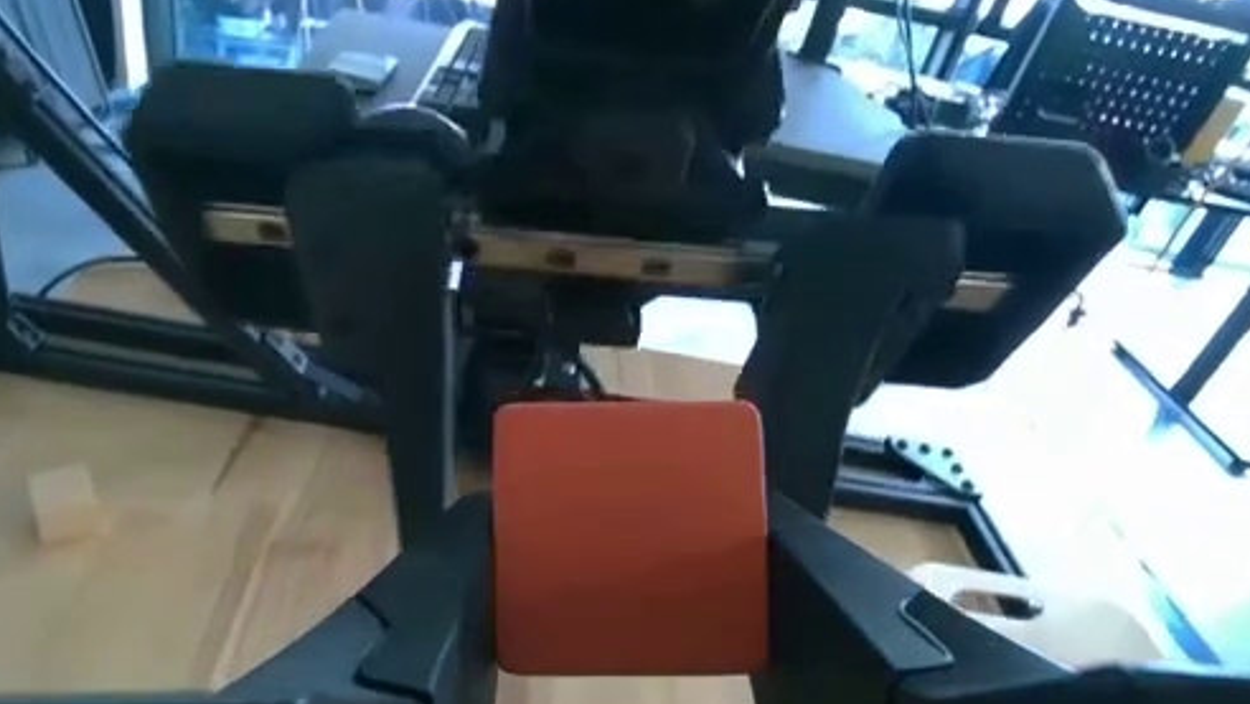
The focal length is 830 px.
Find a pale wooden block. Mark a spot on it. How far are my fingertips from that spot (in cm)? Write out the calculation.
Where the fingertips would meet: at (613, 527), depth ≈ 10.9 cm
Pale wooden block: at (69, 514), depth ≈ 46.0 cm
Ahead = object depth - fingertip depth = 46.0 - 10.9 = 35.1 cm
Right of the fingertips ≈ -27.0 cm
Down from the fingertips ≈ 5.3 cm
Straight-line distance = √(ahead² + right² + down²) = √(35.1² + (-27.0)² + 5.3²) = 44.6 cm
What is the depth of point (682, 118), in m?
0.16
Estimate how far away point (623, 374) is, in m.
0.71
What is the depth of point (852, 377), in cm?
16.1
